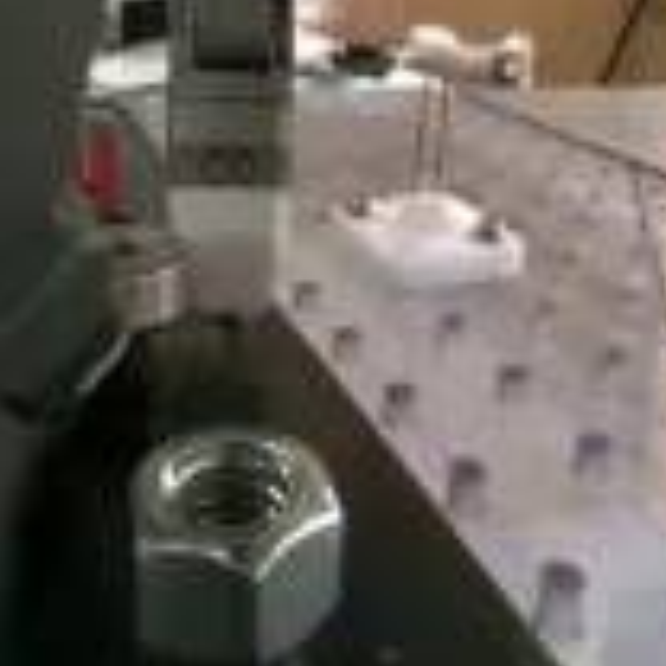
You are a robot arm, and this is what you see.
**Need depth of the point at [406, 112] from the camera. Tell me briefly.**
40.5 cm or so.

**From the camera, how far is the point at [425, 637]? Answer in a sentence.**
Its depth is about 9.6 cm.

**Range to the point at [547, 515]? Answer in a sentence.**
I'd estimate 13.1 cm.

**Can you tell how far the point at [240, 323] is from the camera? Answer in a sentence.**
The depth is 15.4 cm.

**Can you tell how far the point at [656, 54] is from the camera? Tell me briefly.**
About 304.3 cm from the camera.

